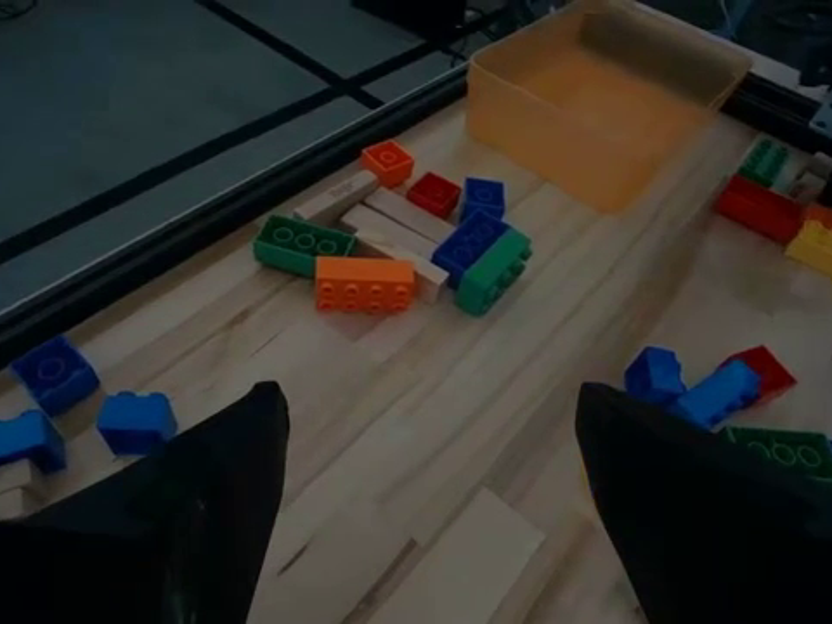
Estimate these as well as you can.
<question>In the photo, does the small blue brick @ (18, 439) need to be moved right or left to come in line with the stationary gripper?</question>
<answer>right</answer>
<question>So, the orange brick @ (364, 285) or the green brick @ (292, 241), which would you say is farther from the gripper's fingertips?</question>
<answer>the green brick</answer>
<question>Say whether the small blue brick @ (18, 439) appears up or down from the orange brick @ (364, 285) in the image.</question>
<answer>down</answer>
